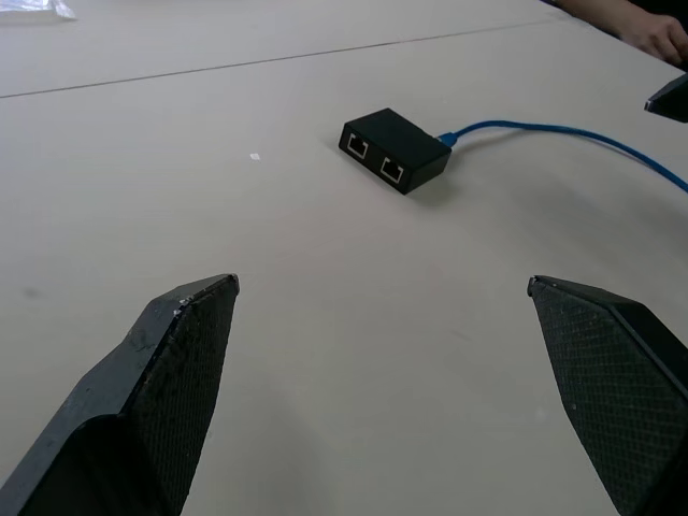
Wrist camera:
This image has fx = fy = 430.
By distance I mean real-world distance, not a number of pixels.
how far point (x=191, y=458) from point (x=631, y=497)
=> Approx. 2.8 inches
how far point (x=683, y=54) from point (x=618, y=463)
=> Approx. 32.6 inches
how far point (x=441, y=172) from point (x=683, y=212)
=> Approx. 7.3 inches
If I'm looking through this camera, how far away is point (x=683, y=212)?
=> Approx. 11.9 inches
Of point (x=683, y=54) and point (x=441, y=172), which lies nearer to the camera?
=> Point (x=441, y=172)
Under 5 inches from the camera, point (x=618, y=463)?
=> Yes
